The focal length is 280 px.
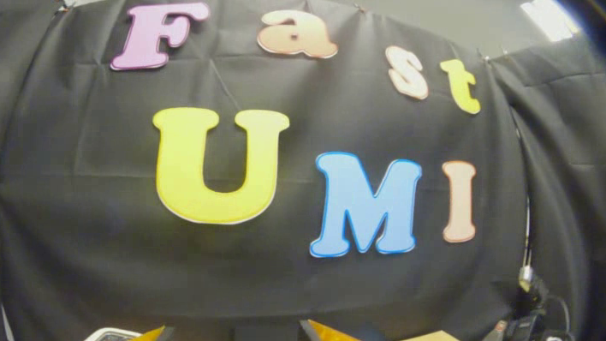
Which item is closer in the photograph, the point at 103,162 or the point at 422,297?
the point at 103,162

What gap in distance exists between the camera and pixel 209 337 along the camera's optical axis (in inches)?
22.72

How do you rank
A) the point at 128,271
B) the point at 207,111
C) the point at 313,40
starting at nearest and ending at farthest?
1. the point at 128,271
2. the point at 207,111
3. the point at 313,40

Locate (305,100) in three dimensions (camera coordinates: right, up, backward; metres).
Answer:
(0.017, 0.230, -0.780)

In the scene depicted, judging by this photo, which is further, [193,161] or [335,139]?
[335,139]

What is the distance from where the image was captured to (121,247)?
545mm

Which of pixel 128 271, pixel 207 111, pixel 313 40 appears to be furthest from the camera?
pixel 313 40

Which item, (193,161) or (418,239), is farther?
(418,239)

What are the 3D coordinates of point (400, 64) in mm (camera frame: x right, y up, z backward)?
(386, 448, -918)

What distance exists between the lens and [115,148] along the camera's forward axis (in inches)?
23.51

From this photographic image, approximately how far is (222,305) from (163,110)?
62.1 cm

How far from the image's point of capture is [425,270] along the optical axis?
0.80 metres

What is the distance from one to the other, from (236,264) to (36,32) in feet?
3.78

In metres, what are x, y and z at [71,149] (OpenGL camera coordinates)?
(-0.611, 0.090, -0.545)

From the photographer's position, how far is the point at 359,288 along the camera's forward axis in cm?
72.4

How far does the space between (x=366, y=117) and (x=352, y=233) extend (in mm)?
391

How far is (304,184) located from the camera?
729mm

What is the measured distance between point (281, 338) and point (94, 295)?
1.674ft

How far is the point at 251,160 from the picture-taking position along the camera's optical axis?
69.4 centimetres

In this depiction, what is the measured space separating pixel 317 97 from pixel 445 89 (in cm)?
59.6

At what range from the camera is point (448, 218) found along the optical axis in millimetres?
872

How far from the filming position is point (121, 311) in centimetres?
51.0

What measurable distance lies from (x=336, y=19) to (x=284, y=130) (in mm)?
579
